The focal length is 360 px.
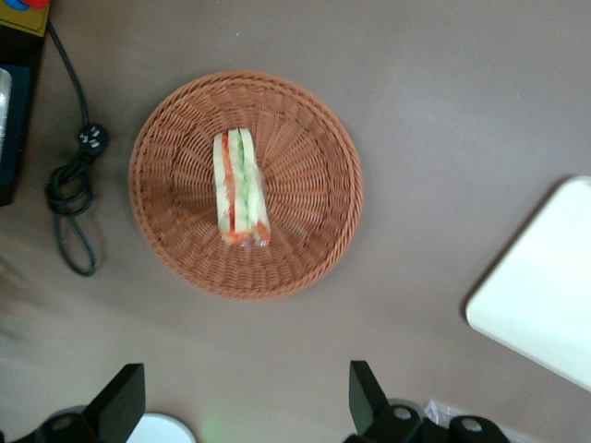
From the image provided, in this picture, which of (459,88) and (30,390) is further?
(30,390)

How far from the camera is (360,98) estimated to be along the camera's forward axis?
1.518 ft

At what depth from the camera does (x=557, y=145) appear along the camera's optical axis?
1.563 feet

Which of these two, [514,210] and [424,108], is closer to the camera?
[424,108]

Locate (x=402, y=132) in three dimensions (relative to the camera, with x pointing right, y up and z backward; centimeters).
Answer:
(13.8, 12.5, -47.4)

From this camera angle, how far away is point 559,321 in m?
0.54

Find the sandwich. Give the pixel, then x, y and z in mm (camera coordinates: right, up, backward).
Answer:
[241, 189], at (-62, 40, -394)

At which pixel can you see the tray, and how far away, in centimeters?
(545, 299), 53.4 centimeters

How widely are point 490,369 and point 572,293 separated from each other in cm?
16.8

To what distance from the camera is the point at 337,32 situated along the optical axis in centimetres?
44.2

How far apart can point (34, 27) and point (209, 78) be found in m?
0.21

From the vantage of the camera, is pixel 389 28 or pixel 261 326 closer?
pixel 389 28

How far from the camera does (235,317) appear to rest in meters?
0.55

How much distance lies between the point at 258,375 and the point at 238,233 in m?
0.30

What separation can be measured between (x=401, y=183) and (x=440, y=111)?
105 mm

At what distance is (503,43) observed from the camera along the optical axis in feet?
1.46

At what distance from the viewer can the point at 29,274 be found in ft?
1.74

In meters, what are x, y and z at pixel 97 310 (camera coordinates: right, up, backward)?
(-0.308, -0.129, -0.547)

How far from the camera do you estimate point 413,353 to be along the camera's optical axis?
0.56 metres
